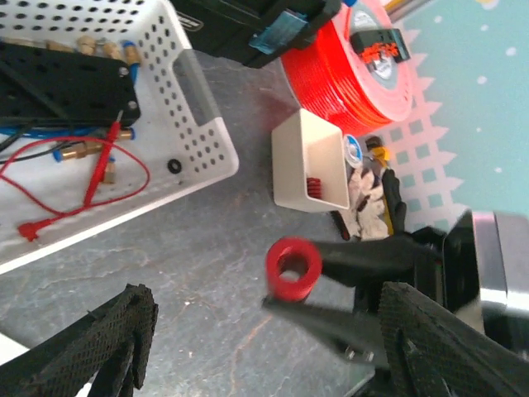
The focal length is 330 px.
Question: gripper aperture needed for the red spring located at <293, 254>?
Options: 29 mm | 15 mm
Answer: 29 mm

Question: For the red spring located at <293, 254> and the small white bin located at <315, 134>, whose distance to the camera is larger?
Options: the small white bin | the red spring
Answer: the small white bin

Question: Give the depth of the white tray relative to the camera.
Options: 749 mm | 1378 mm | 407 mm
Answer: 407 mm

